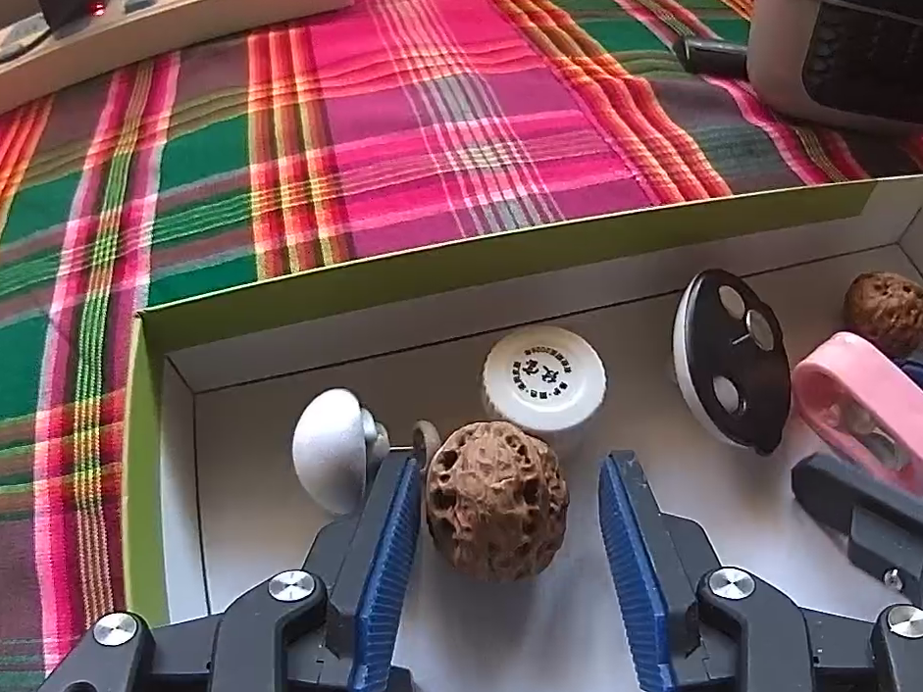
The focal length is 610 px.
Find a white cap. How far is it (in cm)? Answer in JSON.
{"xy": [544, 377], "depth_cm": 13.0}
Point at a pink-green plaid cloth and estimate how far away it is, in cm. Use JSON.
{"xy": [361, 121], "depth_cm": 21.2}
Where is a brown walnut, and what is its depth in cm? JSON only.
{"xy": [498, 498], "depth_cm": 10.5}
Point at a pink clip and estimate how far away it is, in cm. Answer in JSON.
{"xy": [871, 410], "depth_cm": 12.5}
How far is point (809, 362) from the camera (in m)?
0.139
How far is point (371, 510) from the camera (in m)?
0.098
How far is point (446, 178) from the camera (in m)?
0.194
